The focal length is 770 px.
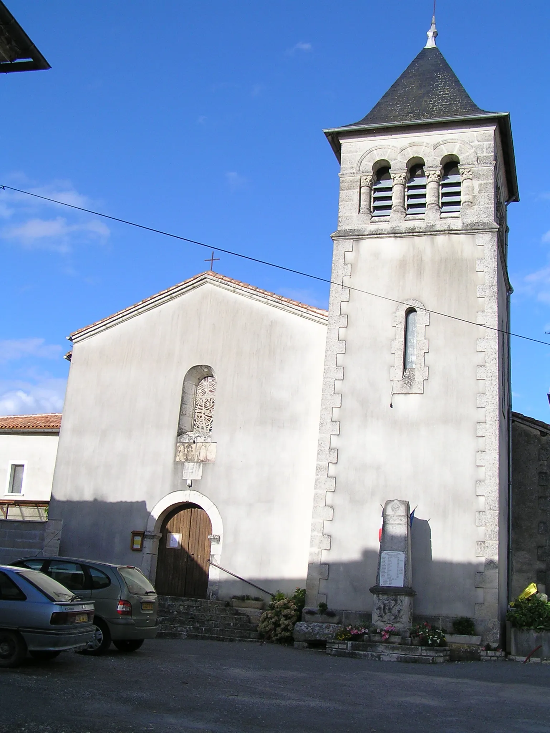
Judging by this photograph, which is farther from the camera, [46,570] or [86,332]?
[86,332]

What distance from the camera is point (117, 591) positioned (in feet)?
36.8

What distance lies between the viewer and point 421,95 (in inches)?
738

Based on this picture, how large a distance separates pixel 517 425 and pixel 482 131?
6689 millimetres

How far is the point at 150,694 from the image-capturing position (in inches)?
310

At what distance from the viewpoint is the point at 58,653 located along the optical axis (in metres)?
9.53

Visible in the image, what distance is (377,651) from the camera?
525 inches

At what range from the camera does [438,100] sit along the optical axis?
60.1ft

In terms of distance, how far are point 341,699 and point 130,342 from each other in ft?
40.3

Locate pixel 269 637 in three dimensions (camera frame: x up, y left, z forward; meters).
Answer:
(-5.33, 0.11, 15.16)

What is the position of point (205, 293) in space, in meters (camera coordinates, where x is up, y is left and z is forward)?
(1.79, 1.71, 18.94)

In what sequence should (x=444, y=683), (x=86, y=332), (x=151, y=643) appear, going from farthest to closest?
(x=86, y=332) > (x=151, y=643) > (x=444, y=683)

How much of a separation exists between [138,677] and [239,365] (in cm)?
980

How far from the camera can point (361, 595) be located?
48.8 ft

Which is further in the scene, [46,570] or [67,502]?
[67,502]

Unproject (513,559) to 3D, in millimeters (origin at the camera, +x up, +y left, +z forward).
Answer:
(-4196, -5186, 16766)

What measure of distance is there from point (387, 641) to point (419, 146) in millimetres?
10773

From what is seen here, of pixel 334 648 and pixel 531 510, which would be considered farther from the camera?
pixel 531 510

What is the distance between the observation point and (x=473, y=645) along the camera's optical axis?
13.8 meters

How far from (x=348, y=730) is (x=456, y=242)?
12020mm

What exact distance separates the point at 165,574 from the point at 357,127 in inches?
440

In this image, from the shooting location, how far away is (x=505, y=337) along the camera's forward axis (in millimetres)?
18172

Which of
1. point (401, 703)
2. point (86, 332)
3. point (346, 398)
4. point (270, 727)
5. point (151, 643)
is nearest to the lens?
point (270, 727)
